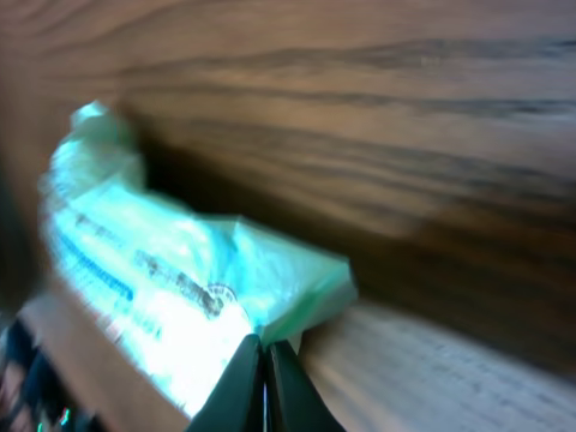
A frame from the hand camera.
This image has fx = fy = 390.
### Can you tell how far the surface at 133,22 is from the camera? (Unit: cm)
Around 12 centimeters

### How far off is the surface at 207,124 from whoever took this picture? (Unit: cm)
Around 12 centimeters

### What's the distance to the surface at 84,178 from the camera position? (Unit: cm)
Around 13 centimeters

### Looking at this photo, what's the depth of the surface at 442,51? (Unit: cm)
Around 7 centimeters

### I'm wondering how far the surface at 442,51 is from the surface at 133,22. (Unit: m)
Around 0.10 meters

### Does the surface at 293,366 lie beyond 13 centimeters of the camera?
No

